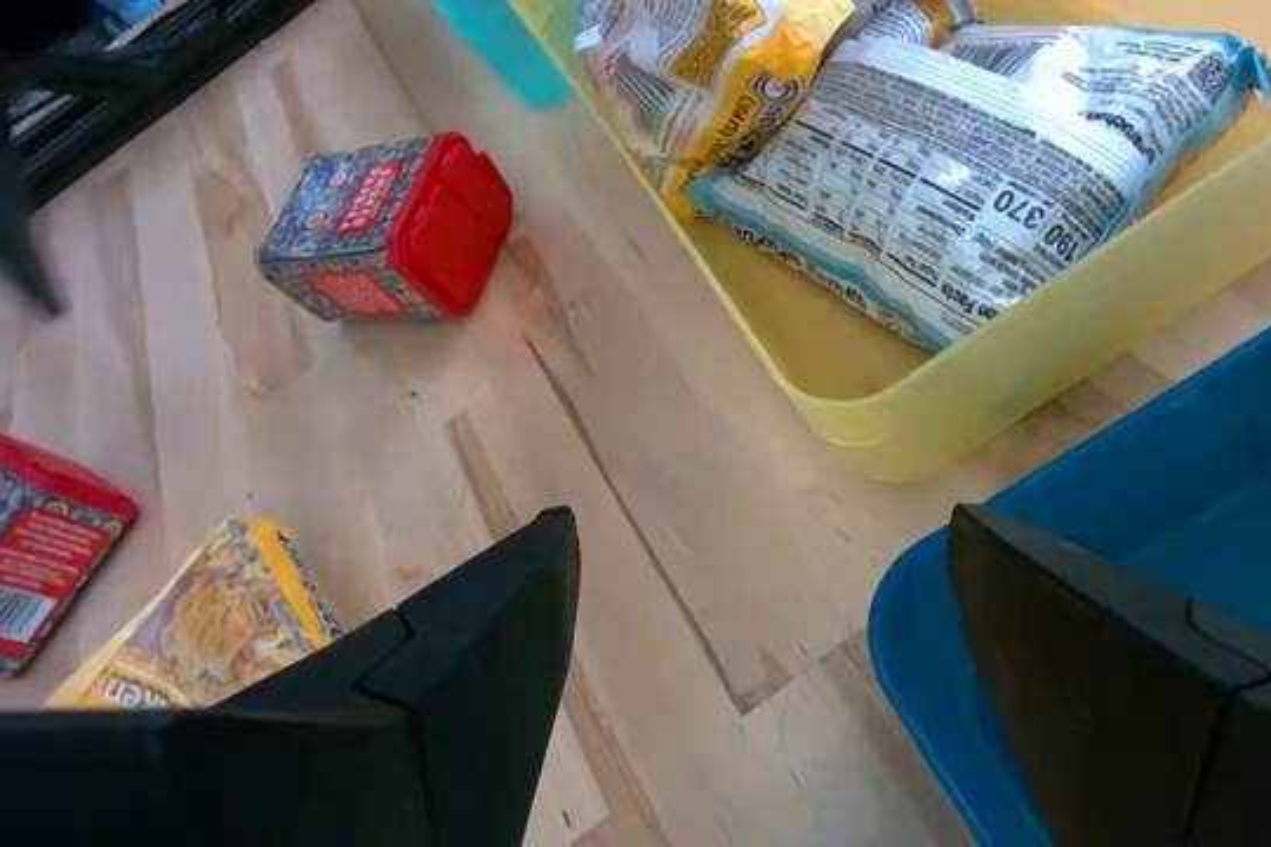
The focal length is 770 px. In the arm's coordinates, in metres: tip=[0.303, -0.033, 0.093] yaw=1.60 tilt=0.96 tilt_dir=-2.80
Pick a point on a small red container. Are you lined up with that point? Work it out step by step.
Small red container: pixel (389, 224)
Spot straight below the gripper: (850, 618)
Gap right in the picture ≈ -0.162 m
Gap up in the picture ≈ 0.167 m
Picture right, in the arm's axes = (cos(yaw), sin(yaw)) = (cos(1.60), sin(1.60)) = (-0.029, 1.000)
Picture up, in the arm's axes = (-sin(yaw), cos(yaw)) = (-1.000, -0.029)
Move = gap right × picture right + gap up × picture up = -0.162 × (-0.029, 1.000) + 0.167 × (-1.000, -0.029) = (-0.162, -0.167) m
Target = tip + move = (0.303, -0.033) + (-0.162, -0.167) = (0.141, -0.200) m
Length of the move = √((-0.162)² + (-0.167)²) = 0.233 m
Lined up (within 0.02 m)? 0.233 ≥ 0.02, so no
